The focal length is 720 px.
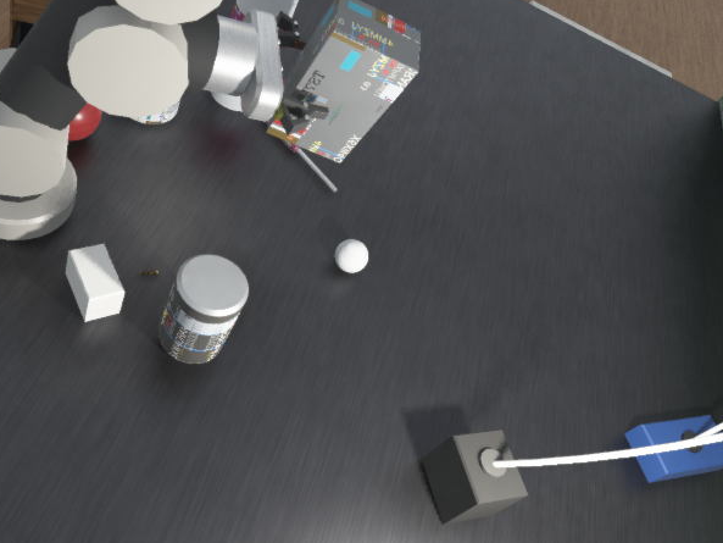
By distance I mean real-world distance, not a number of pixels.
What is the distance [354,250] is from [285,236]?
0.308ft

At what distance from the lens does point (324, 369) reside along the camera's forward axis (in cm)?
83.4

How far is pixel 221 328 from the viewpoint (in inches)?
28.20

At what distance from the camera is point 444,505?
0.779 metres

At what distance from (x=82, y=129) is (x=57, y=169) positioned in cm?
16.1

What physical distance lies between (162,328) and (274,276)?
177mm

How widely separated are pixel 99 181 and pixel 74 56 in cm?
29.4

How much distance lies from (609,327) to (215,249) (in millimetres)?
581

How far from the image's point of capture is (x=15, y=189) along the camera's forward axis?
711 mm

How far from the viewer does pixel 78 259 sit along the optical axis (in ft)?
2.399

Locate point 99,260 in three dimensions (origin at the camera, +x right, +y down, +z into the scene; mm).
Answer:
(-279, -11, 741)

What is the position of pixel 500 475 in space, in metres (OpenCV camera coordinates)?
(0.141, 0.208, 0.751)

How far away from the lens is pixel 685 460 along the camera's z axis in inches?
36.65

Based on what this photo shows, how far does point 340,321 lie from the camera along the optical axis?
34.72 inches

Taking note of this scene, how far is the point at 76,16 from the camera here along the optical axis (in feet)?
1.932

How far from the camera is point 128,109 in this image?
63.7 centimetres

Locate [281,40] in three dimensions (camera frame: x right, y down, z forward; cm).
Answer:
(-8.2, -23.6, 72.7)
